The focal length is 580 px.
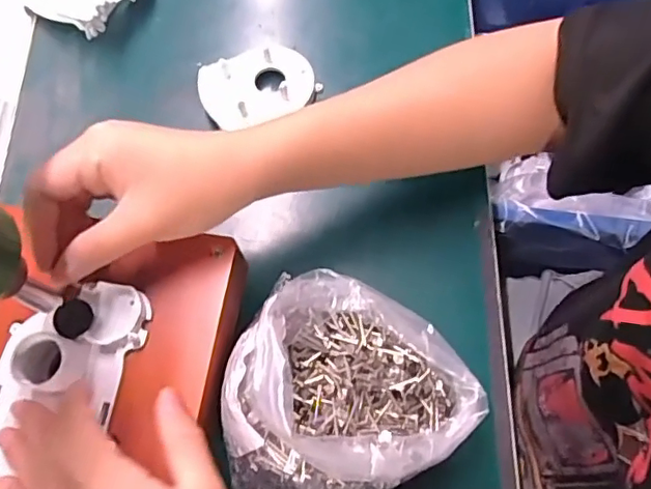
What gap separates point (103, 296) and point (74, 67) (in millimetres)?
229

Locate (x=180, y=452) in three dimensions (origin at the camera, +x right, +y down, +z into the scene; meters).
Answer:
(-0.065, 0.094, 0.262)

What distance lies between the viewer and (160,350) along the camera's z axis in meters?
0.304

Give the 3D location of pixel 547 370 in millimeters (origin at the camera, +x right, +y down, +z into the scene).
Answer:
(135, 76, 351)

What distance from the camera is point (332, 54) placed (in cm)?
44.0

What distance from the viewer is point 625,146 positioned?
0.311 metres

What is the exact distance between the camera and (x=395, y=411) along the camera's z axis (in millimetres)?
295

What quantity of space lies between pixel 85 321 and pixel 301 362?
0.115 meters

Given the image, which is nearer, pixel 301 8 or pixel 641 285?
pixel 641 285

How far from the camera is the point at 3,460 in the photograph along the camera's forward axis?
280 mm

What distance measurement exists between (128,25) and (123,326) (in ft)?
0.918

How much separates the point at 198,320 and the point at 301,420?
7.7 cm

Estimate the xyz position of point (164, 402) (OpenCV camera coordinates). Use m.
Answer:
(-0.078, 0.076, 0.279)

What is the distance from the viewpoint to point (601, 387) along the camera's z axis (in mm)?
296

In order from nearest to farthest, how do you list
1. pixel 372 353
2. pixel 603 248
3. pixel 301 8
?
pixel 372 353
pixel 301 8
pixel 603 248

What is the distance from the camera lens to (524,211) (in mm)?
548

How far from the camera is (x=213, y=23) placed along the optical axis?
46.3 centimetres

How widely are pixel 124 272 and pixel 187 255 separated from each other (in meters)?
0.034

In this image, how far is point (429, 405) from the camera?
301mm

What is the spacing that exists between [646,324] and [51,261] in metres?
0.280

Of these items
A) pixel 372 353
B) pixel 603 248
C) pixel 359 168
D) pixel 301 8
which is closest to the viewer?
pixel 372 353

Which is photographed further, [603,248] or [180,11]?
[603,248]
